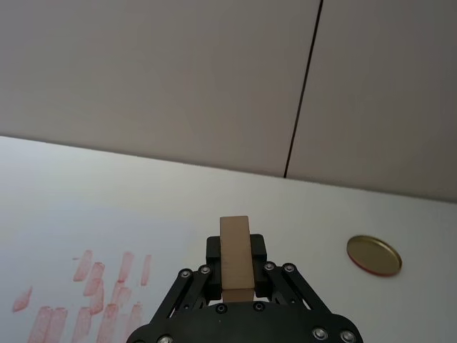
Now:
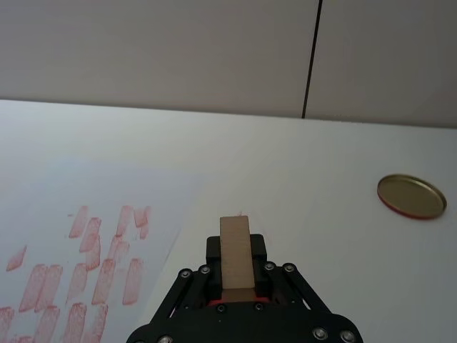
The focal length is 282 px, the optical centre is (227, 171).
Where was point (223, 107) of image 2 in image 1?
[214, 162]
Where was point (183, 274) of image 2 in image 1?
on the gripper
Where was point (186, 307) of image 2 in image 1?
on the gripper
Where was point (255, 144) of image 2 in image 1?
[243, 200]
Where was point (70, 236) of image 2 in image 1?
[74, 279]
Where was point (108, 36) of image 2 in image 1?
[119, 93]
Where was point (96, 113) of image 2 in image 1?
[96, 158]
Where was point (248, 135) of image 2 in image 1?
[236, 190]
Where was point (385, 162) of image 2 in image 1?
[353, 223]
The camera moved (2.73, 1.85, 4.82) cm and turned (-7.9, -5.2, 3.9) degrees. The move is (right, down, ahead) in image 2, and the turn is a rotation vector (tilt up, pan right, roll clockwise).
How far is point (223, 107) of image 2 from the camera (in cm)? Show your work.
Same point in image 1: (214, 162)
Lens distortion: small
Corrected for the turn = (214, 162) rotated by (7.9, 5.2, -3.9) degrees = (238, 123)
Shift in y = 123 - 107 = 16 px
Pixels from centre = 123 - 171 = -48 px
Depth = (focal length * move down - pixels from centre * move ahead) / shift = (282 * 1.85 - (-48) * 4.82) / 16 = (521.7 - (-231.36)) / 16 = 753.06 / 16 = 47.1 cm
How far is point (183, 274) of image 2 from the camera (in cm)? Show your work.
Same point in image 1: it moves with the camera, so can't triangulate
Estimated depth: about 14.7 cm
